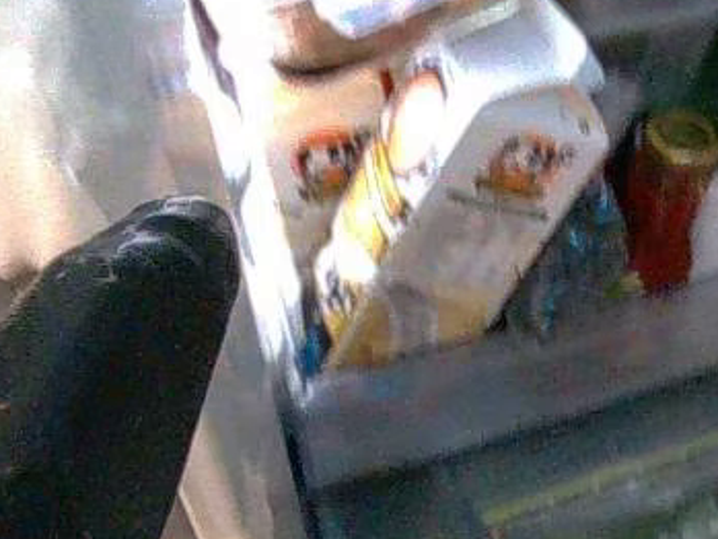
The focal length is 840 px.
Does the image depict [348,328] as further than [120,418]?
Yes

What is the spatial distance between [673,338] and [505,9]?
0.22 meters

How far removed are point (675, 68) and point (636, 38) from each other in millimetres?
32

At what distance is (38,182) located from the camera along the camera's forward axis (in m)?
0.12

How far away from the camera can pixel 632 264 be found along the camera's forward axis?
1.405ft

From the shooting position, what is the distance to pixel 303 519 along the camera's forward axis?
1.538ft

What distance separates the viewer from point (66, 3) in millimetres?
107

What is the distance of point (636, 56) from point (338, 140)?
0.15 m

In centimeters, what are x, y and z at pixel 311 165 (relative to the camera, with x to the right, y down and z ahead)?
(-2.3, -5.2, 41.7)

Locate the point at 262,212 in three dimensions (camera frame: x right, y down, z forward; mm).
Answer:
(-50, -31, 449)

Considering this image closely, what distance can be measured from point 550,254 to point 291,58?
0.15 meters

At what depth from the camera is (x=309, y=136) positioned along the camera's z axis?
0.41 meters

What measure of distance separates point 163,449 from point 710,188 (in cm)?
38.2

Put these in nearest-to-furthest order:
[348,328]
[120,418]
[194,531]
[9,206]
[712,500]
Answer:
[120,418] < [9,206] < [194,531] < [348,328] < [712,500]

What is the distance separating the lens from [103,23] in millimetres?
118

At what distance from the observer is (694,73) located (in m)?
0.40

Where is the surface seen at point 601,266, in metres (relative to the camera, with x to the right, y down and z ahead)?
(0.117, -0.002, 0.394)

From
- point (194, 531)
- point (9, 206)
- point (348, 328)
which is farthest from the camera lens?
point (348, 328)

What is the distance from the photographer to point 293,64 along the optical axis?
32.0 cm

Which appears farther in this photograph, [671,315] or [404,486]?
[404,486]

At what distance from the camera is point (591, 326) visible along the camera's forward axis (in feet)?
1.35

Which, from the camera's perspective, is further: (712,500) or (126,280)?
(712,500)

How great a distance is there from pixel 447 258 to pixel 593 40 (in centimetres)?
12.4
